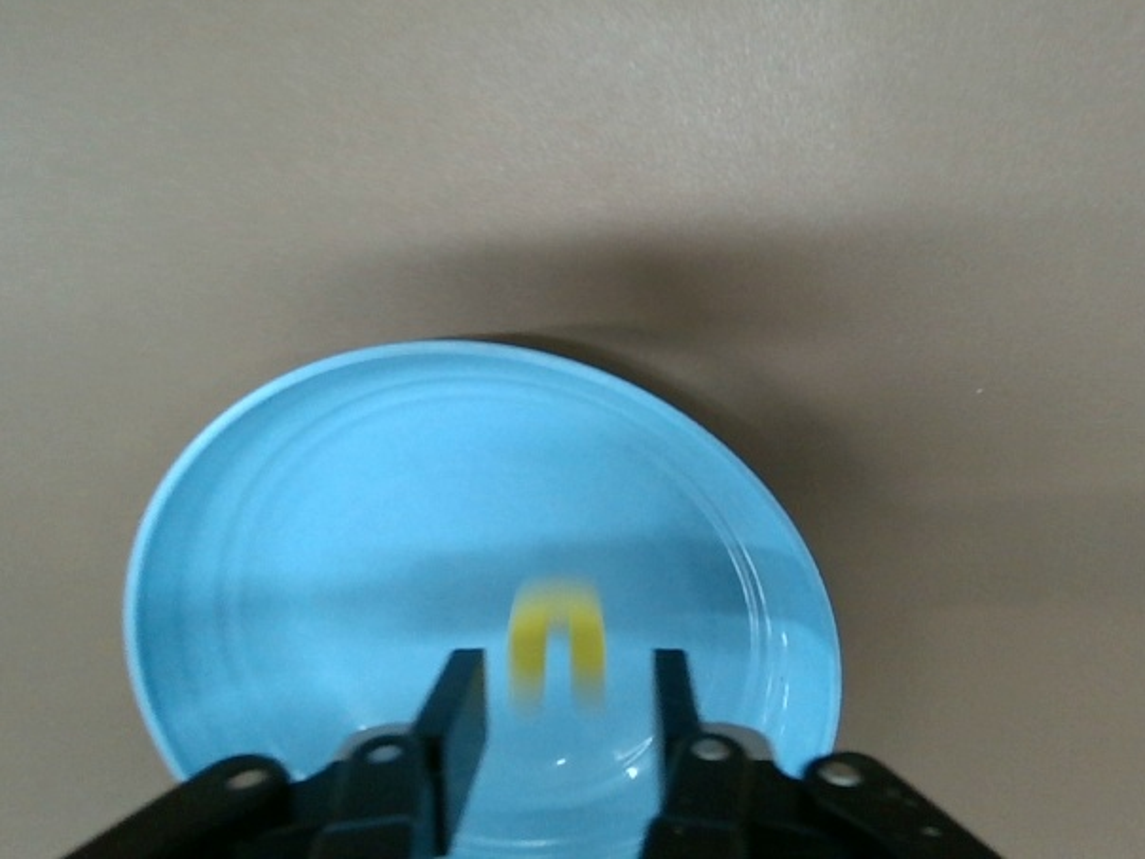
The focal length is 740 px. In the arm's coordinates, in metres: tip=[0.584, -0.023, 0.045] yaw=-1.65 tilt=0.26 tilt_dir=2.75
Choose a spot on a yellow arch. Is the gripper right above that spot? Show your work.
Yellow arch: at (550, 607)
Spot straight below the gripper: (588, 578)
Offset right in the picture ≈ -0.011 m
Offset up in the picture ≈ -0.009 m
Picture right, in the arm's axes = (cos(yaw), sin(yaw)) = (cos(-1.65), sin(-1.65)) = (-0.079, -0.997)
Picture up, in the arm's axes = (-sin(yaw), cos(yaw)) = (0.997, -0.079)
Move = offset right · picture right + offset up · picture up = -0.011 · (-0.079, -0.997) + (-0.009) · (0.997, -0.079) = (-0.008, 0.012) m
Target = tip + move = (0.584, -0.023) + (-0.008, 0.012) = (0.576, -0.011) m
Distance to move = √((-0.008)² + 0.012²) = 0.014 m
Lined up (within 0.02 m)? 0.014 < 0.02, so yes
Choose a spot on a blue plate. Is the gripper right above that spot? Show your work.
Blue plate: at (351, 528)
Spot straight below the gripper: (588, 578)
Offset right in the picture ≈ -0.067 m
Offset up in the picture ≈ 0.015 m
Picture right, in the arm's axes = (cos(yaw), sin(yaw)) = (cos(-1.65), sin(-1.65)) = (-0.079, -0.997)
Picture up, in the arm's axes = (-sin(yaw), cos(yaw)) = (0.997, -0.079)
Move = offset right · picture right + offset up · picture up = -0.067 · (-0.079, -0.997) + 0.015 · (0.997, -0.079) = (0.020, 0.066) m
Target = tip + move = (0.584, -0.023) + (0.020, 0.066) = (0.604, 0.043) m
Distance to move = √(0.020² + 0.066²) = 0.069 m
Lined up (within 0.02 m)? 0.069 ≥ 0.02, so no
